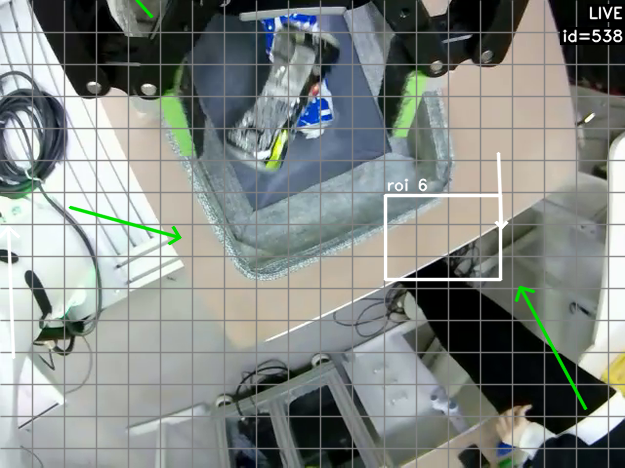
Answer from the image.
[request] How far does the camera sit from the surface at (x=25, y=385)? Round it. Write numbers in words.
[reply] forty-two centimetres
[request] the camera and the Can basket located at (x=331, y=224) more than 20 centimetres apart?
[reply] yes
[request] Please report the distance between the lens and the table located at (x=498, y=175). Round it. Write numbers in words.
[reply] forty-three centimetres
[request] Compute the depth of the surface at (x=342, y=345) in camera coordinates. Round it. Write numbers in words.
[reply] one hundred fifty-five centimetres
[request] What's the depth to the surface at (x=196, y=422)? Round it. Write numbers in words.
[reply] one hundred fifty-three centimetres
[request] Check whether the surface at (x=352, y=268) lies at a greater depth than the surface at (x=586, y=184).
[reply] no
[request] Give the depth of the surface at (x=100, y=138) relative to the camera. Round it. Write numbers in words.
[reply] forty-two centimetres
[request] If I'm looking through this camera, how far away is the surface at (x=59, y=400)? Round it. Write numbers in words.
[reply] forty-five centimetres
